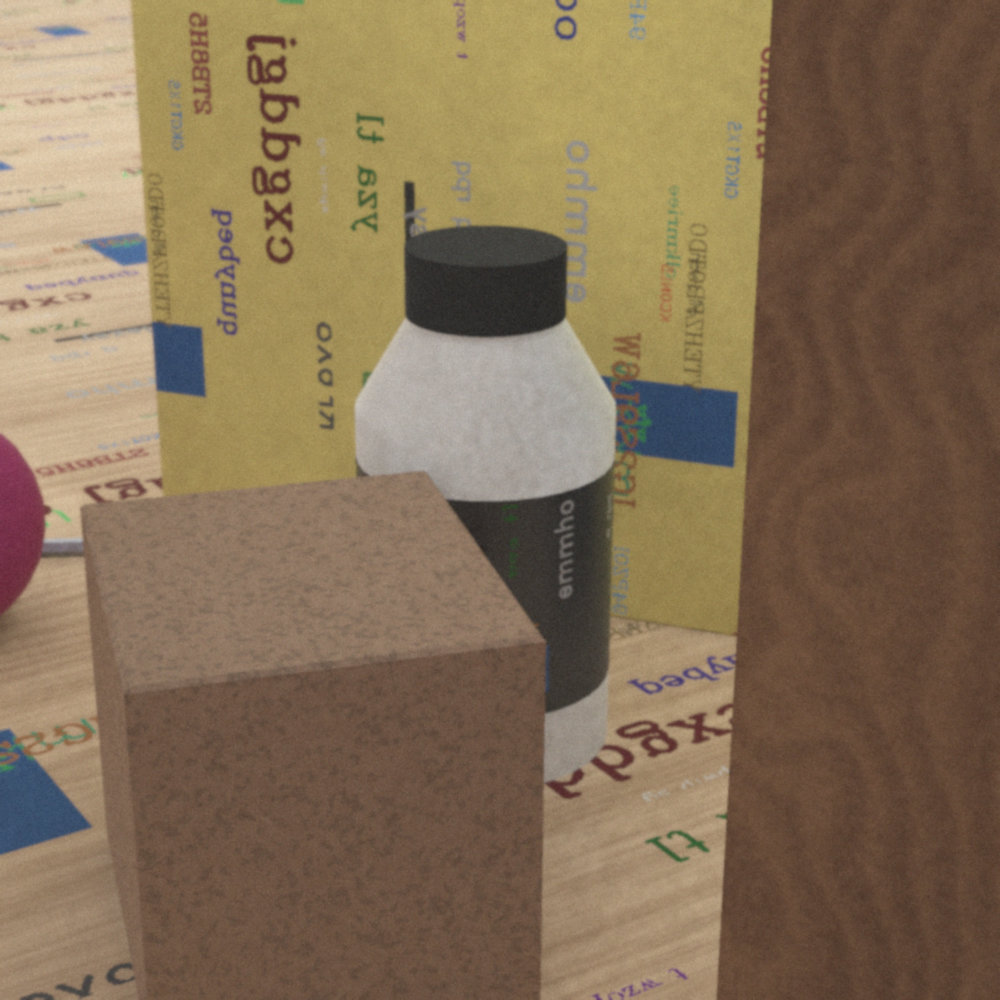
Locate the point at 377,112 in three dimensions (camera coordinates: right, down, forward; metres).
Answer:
(-0.026, -0.083, 0.416)

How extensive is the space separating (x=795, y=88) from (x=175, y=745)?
0.135 meters

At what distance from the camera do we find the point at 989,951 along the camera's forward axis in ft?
0.680

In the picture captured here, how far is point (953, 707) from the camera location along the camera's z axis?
20.0 centimetres

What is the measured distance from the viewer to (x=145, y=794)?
27.2 centimetres

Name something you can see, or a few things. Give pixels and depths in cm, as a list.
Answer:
- box (317, 745): 27.7 cm

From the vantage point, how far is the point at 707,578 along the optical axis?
0.427m

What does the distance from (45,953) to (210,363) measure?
6.77 inches

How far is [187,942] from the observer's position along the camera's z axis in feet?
0.928

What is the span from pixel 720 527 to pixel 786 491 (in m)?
0.222

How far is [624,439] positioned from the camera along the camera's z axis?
0.423m

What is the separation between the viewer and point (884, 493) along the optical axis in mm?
195

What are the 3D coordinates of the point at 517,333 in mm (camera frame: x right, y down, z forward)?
(3, -30, 346)

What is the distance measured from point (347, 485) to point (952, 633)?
0.158 metres

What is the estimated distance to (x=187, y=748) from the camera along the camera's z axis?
0.891ft

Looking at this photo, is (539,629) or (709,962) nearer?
(709,962)

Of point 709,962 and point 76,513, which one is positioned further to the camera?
point 76,513

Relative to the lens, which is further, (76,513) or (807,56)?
(76,513)
